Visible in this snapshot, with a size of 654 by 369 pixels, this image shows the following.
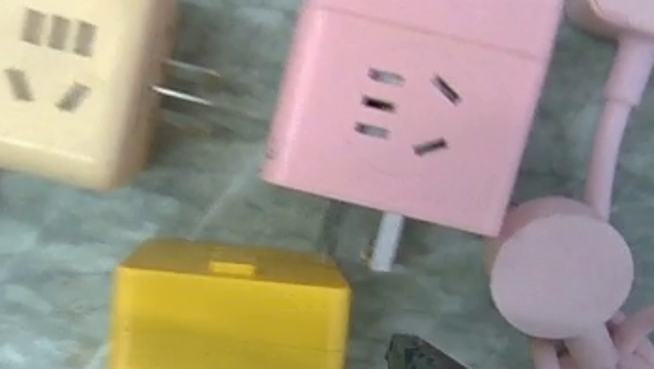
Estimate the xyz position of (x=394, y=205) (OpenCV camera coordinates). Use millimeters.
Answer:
(15, 5, 199)

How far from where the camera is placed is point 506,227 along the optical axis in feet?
0.745

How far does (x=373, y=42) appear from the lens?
19.6cm

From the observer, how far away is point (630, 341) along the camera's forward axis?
245 millimetres

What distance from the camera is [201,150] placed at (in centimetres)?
25.3

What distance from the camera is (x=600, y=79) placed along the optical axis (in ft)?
0.858

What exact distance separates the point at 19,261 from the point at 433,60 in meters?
0.143

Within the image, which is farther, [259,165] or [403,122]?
[259,165]

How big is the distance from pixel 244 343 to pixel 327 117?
59 mm

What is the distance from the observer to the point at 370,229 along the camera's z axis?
25.9 centimetres

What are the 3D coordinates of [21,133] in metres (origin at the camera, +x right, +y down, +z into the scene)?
(-0.075, -0.013, 0.192)

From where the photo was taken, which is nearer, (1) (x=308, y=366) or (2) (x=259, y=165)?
(1) (x=308, y=366)

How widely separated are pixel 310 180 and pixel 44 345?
0.381 ft

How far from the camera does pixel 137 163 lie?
22.0cm

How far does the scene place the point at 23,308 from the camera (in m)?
0.251

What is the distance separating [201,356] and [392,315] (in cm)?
8.2

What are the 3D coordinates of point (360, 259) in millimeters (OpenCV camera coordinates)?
(10, 24, 259)

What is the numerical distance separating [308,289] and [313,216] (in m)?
0.060

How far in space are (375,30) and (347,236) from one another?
0.081 metres

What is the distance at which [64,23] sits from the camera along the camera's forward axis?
0.191 m
